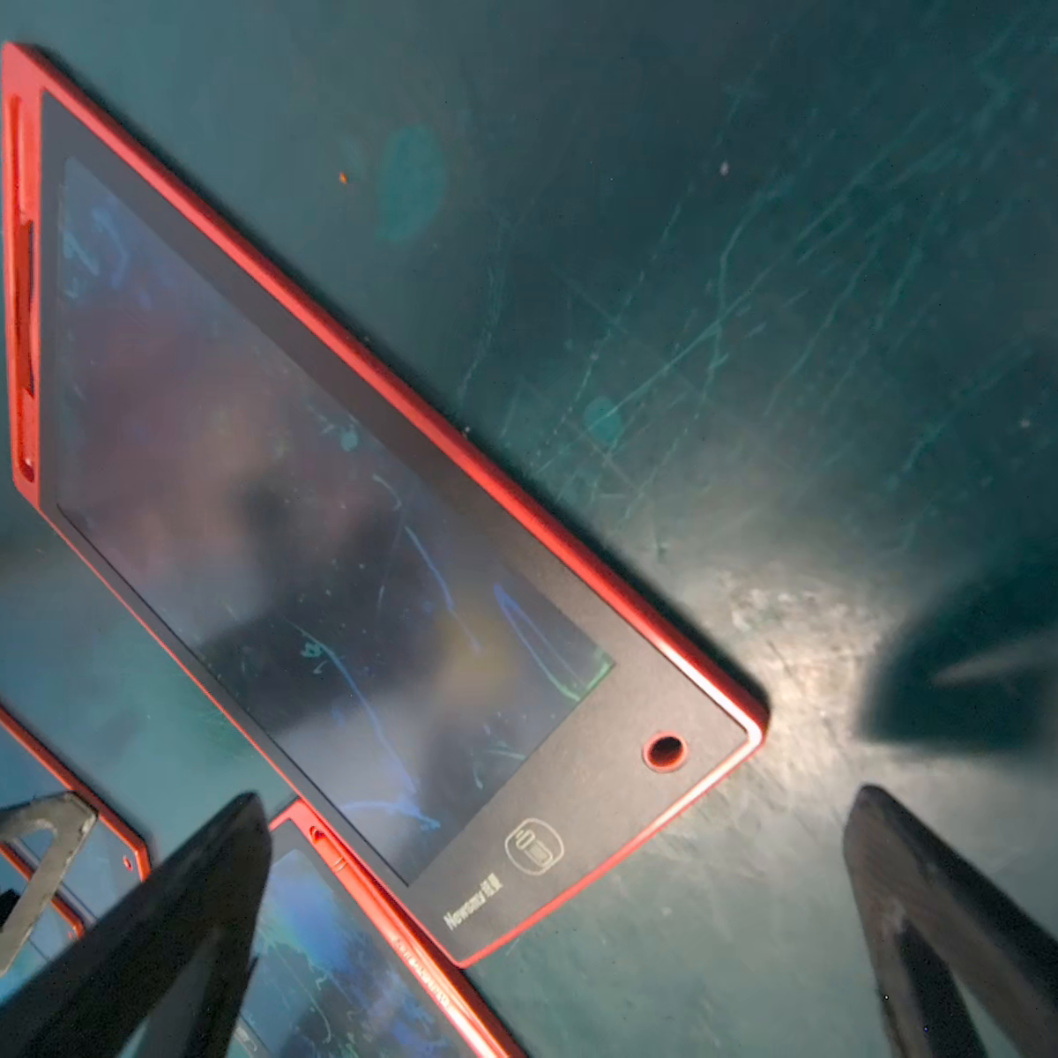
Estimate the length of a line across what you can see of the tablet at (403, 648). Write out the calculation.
Real size ~ 23.1 cm
Edges: (6, 290), (630, 852)
Size in the image = sqrt((630 - 6)**2 + (852 - 290)**2) = 840 px
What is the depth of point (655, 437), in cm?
10.3
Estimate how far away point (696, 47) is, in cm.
8.2
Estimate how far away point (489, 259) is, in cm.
10.6
